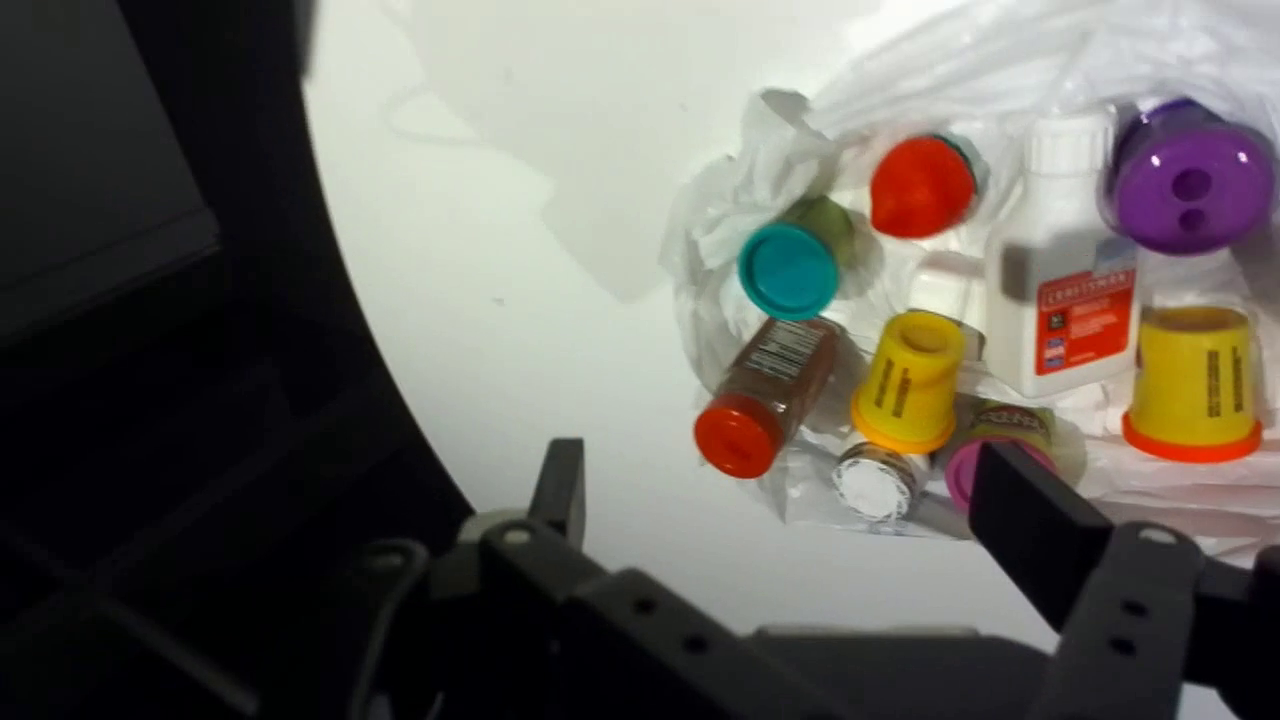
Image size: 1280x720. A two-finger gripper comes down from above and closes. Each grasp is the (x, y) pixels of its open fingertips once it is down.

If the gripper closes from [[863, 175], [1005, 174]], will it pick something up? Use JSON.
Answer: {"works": true}

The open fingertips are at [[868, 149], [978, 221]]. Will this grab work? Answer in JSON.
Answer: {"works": true}

